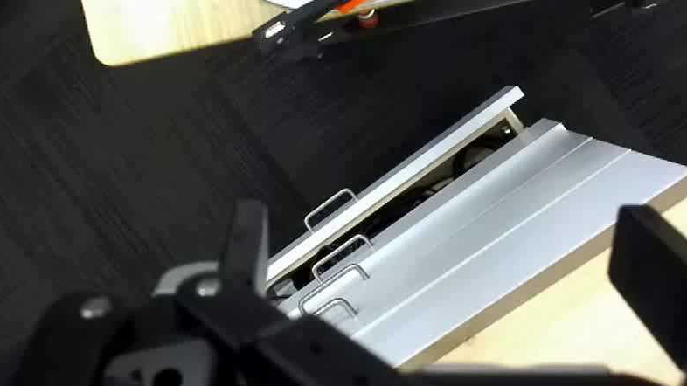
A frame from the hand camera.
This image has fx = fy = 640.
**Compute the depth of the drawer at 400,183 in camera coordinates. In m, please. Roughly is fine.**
approximately 1.1 metres

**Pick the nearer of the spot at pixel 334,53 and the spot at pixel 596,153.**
the spot at pixel 596,153

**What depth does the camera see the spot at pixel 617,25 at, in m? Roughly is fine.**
approximately 1.2 metres

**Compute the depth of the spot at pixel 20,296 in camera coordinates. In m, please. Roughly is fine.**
approximately 1.5 metres

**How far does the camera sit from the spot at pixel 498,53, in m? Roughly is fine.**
approximately 1.3 metres

